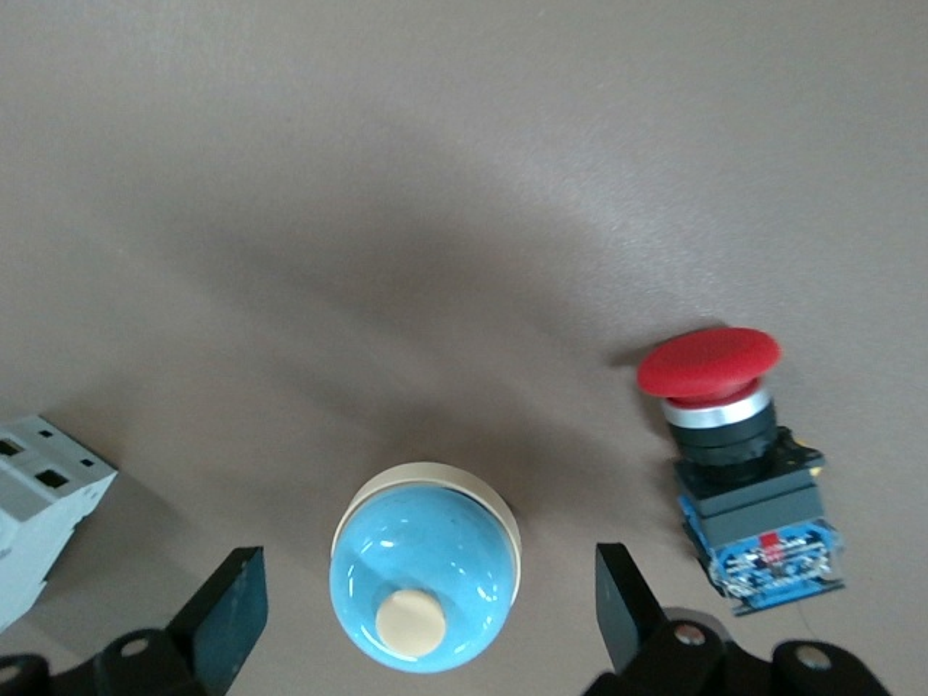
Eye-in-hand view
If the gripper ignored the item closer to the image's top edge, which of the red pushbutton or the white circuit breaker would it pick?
The white circuit breaker
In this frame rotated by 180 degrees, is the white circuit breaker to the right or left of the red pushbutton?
Right
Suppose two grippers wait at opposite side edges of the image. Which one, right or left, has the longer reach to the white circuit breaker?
Right
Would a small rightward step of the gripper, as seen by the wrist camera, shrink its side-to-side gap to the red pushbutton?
Yes
